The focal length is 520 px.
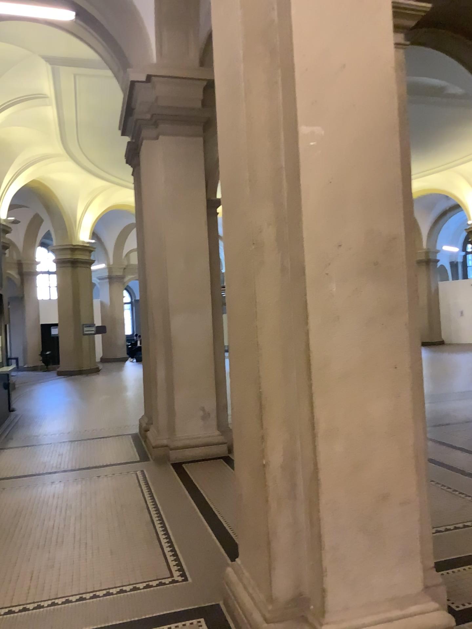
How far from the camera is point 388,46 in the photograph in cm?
255

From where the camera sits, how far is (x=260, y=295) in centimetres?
257

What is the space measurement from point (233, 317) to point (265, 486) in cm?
85

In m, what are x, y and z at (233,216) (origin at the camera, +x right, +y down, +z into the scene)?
(-0.01, -0.46, 2.64)

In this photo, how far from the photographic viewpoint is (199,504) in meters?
4.64

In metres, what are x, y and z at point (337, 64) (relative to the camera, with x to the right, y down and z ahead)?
(0.48, -1.15, 2.45)

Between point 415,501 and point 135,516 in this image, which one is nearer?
point 415,501

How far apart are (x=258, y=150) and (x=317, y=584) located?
204cm

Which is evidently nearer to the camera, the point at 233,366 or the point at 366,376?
the point at 366,376

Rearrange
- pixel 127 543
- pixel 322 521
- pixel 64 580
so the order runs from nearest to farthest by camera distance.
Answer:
pixel 322 521, pixel 64 580, pixel 127 543

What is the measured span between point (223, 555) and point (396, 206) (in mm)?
2687

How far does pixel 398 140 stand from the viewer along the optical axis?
2592 mm

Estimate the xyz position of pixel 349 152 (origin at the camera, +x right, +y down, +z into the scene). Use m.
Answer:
(0.54, -0.73, 2.45)

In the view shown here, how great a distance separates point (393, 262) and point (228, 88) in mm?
1176

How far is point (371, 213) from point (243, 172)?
650mm

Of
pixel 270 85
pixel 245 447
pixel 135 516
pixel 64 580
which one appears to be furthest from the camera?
pixel 135 516

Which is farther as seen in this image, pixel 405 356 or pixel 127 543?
pixel 127 543

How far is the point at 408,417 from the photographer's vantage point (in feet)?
8.20

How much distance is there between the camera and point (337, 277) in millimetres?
2414

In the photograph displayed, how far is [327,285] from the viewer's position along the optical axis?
94.3 inches

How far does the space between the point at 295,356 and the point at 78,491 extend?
3.46 meters

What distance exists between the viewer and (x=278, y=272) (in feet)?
8.30

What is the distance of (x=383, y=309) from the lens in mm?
2475
